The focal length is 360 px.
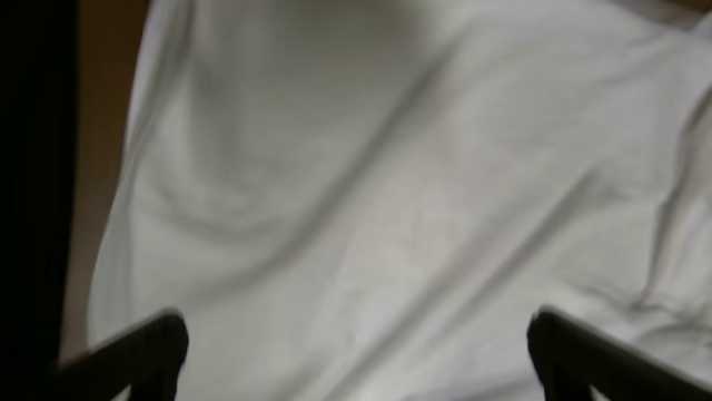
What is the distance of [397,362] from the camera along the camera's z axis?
0.264 metres

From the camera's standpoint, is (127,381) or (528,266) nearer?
(127,381)

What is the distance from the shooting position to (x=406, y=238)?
25.3 cm

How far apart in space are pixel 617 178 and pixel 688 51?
5.48 inches

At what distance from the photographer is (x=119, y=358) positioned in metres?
0.068

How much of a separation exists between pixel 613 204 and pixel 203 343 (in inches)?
13.82

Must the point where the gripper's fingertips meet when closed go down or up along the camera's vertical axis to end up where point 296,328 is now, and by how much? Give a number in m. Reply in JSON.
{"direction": "down", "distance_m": 0.048}

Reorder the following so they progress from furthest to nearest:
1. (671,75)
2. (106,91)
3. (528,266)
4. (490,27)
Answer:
(671,75), (528,266), (490,27), (106,91)

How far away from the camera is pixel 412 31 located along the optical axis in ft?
0.768

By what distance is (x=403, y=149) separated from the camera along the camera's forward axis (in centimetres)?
24.3

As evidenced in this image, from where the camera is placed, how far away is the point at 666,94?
330 millimetres

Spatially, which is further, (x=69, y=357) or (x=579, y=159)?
(x=579, y=159)

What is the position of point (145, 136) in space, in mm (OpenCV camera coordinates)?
(-113, -34, 190)

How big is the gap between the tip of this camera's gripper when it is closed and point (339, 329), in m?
0.158

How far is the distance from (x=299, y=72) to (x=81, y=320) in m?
0.180

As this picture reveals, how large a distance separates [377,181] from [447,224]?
0.212 feet

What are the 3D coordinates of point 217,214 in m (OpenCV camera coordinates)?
(-0.081, 0.008, 0.207)

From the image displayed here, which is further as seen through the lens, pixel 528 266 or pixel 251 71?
pixel 528 266

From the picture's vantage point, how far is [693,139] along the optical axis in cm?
35.3

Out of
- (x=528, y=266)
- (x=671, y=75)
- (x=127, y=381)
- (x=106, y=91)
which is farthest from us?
(x=671, y=75)

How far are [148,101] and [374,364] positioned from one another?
219mm

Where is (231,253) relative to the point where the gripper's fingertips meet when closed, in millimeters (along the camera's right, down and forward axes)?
(-74, -3, 118)

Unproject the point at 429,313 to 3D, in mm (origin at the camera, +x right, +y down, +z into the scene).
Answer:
(53, 83, 268)

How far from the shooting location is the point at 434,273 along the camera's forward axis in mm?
264

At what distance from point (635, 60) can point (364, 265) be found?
296 millimetres

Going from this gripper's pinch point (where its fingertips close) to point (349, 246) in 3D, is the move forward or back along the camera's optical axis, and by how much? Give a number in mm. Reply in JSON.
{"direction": "forward", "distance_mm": 144}

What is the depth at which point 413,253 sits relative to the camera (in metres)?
0.256
